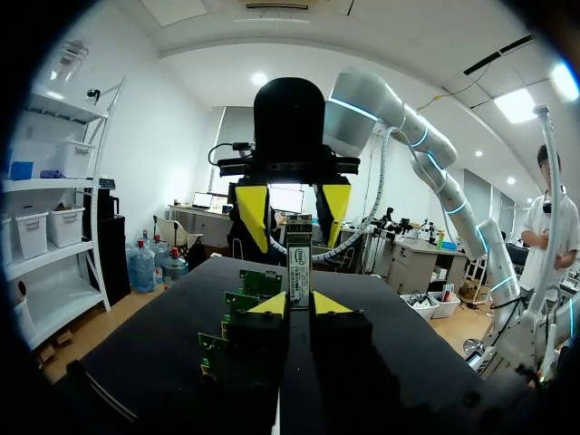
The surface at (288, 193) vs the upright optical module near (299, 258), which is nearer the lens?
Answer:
The upright optical module near (299, 258).
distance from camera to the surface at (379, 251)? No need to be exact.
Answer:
2.4 m.
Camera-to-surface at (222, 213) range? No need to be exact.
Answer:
2.4 m.
